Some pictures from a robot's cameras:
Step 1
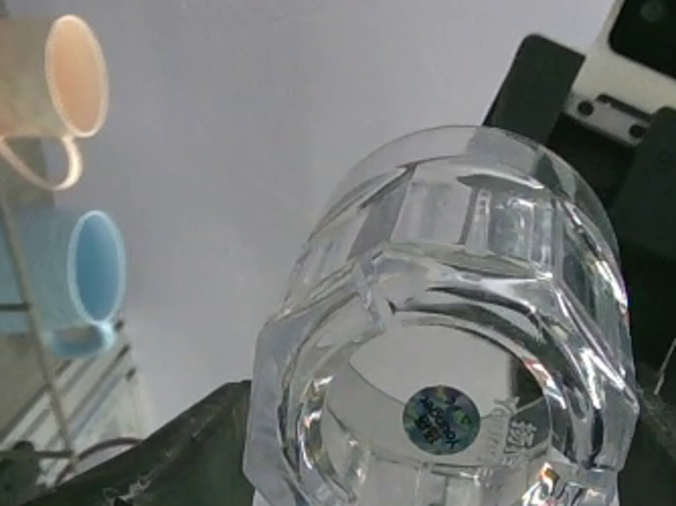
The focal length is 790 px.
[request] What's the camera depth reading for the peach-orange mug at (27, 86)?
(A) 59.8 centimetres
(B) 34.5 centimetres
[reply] A
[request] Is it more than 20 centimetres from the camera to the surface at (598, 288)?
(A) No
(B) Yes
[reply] A
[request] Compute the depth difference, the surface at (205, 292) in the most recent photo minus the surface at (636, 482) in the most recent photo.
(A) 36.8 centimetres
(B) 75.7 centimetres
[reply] B
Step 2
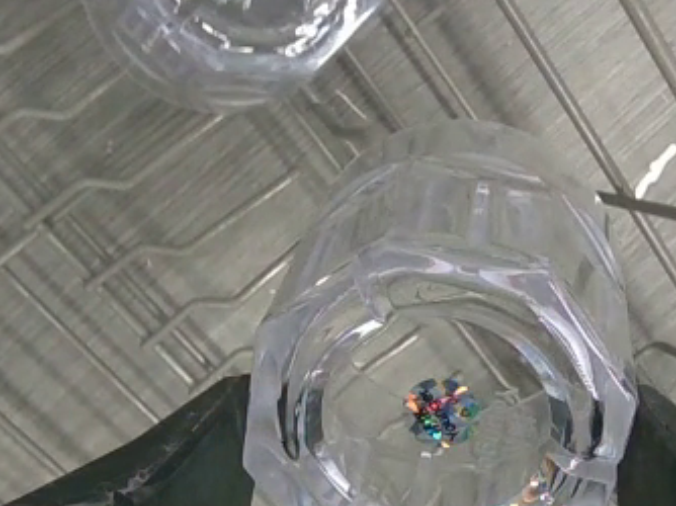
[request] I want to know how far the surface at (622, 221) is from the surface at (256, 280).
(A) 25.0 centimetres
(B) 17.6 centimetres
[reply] B
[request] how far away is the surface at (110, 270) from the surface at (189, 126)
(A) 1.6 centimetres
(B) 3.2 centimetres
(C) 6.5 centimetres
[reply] C
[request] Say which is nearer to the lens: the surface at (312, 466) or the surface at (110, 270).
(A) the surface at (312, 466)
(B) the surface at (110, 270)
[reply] A
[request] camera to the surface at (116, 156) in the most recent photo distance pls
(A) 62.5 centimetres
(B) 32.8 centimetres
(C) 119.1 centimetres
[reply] B
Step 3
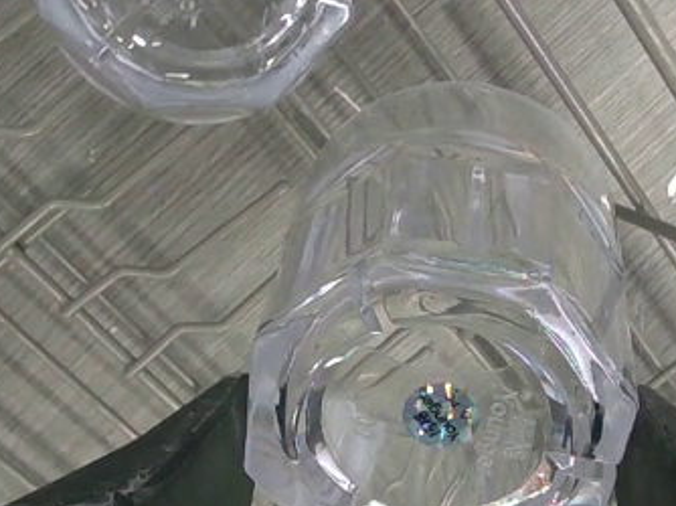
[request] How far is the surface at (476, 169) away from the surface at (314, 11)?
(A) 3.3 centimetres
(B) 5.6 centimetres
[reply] B
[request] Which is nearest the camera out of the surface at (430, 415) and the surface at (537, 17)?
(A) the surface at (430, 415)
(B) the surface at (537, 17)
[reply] A
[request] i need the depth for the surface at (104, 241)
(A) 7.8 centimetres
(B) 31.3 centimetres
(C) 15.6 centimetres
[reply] B
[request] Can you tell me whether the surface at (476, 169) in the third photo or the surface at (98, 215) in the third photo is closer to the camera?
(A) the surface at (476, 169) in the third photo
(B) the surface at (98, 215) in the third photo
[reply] A
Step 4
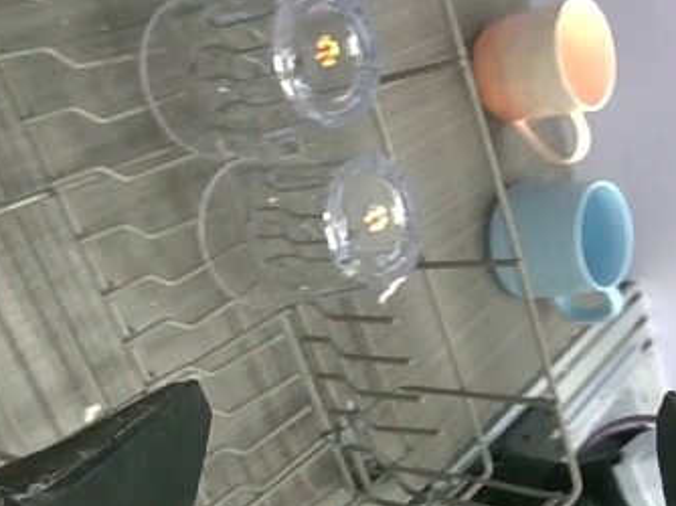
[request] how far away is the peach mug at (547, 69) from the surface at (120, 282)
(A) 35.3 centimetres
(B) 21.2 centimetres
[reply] A
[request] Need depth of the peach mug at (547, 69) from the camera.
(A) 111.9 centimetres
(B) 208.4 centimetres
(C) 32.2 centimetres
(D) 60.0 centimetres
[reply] D
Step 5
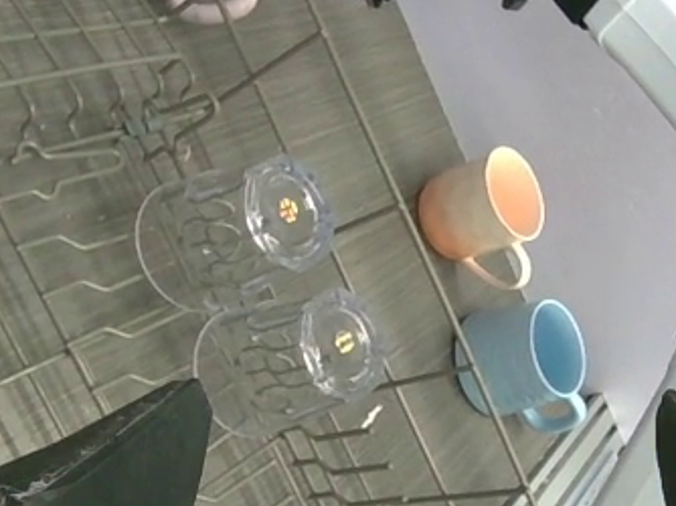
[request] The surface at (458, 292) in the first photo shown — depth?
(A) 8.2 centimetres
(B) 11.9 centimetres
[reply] B
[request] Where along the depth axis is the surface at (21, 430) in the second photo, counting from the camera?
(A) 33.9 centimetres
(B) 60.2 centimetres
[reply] A
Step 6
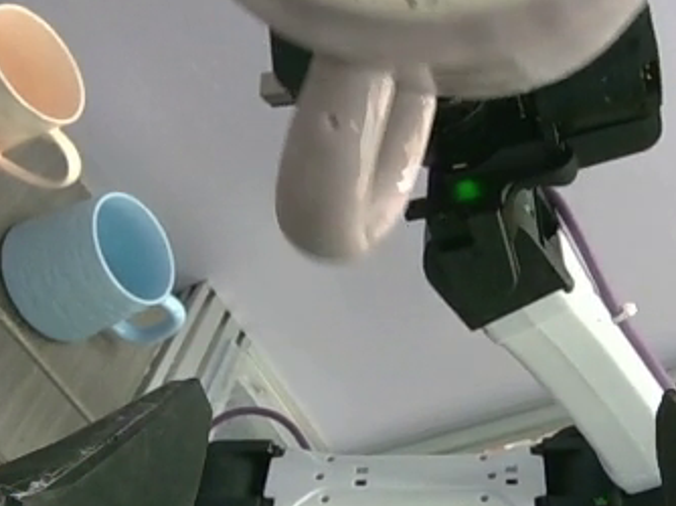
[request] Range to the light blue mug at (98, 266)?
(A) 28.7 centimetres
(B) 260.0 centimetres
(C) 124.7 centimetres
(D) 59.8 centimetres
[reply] D
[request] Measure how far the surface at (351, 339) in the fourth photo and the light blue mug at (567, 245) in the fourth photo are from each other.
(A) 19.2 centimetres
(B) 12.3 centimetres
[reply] A
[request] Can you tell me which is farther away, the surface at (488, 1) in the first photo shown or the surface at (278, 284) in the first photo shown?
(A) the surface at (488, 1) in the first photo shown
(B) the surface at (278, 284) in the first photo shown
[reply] B
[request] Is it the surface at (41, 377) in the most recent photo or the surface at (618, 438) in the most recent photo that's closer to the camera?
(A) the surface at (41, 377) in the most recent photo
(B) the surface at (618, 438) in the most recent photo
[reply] B
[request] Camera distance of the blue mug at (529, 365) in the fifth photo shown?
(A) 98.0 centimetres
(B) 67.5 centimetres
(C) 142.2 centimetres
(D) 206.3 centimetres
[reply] B
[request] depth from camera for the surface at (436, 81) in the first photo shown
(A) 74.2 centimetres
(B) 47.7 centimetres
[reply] A
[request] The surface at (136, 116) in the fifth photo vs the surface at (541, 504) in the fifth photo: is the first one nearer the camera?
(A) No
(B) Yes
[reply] B
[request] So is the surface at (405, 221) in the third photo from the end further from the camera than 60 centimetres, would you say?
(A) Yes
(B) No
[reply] B
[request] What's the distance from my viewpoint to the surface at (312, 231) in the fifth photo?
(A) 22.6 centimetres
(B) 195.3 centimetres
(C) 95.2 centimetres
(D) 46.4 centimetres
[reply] D
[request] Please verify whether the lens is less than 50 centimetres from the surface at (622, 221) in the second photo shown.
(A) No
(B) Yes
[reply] B
